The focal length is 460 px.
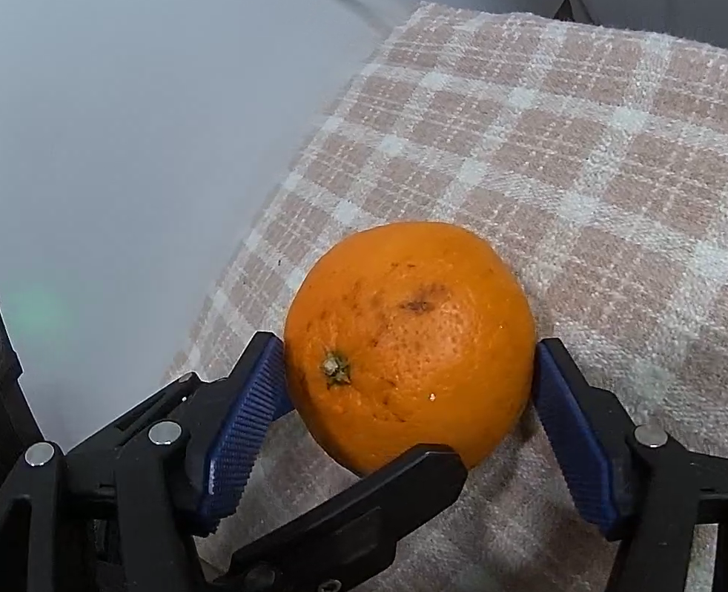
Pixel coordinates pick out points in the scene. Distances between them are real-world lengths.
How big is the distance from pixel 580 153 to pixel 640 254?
43mm

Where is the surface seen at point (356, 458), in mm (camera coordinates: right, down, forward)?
(-2, 39, 105)

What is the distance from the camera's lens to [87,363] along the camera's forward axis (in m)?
0.236

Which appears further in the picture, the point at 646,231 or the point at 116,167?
the point at 116,167

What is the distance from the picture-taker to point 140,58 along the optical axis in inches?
7.17

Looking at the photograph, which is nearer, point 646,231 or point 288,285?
point 646,231

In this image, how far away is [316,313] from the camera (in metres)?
0.110

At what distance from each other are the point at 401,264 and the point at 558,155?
0.080 meters

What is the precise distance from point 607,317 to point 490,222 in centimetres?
5.4

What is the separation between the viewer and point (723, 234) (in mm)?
97

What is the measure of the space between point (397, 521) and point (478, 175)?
12.3 cm

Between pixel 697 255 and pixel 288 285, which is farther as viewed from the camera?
pixel 288 285

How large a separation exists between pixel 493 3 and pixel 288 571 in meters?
0.355

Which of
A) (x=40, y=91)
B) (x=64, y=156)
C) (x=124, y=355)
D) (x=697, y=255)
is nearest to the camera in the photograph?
(x=697, y=255)

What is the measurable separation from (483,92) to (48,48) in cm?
20.4

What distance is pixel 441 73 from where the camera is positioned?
0.194 m

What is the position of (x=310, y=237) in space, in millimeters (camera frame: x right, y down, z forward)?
(-25, -27, 214)

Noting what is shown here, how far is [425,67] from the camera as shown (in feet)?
0.660

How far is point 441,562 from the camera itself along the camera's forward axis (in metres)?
0.121

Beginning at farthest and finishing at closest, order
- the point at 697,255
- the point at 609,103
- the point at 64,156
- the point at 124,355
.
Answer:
the point at 124,355 > the point at 64,156 > the point at 609,103 > the point at 697,255

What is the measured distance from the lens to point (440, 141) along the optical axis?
18.1 cm

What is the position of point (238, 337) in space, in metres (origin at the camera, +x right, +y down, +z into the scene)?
(-0.064, 0.022, 0.226)

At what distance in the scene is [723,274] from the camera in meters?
0.094
